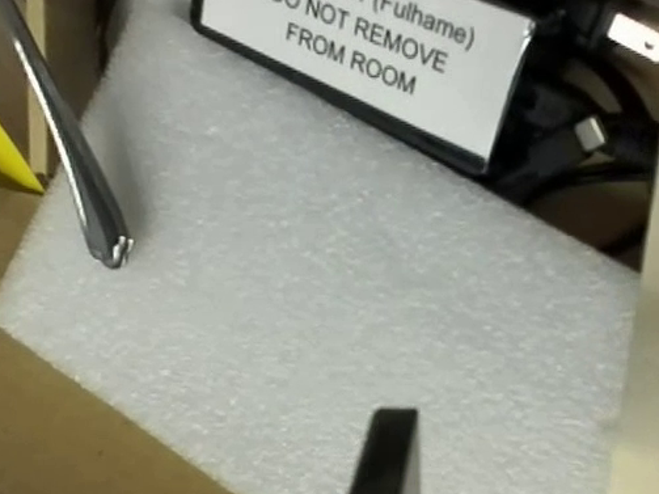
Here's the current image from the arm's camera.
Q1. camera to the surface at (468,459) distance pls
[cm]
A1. 26.3

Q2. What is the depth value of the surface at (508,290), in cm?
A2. 26.6

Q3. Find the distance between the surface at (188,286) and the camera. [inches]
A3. 12.1

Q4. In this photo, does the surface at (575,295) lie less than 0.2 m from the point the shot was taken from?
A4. Nope

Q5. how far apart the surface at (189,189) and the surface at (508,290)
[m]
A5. 0.107

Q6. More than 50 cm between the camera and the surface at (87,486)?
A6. Nope

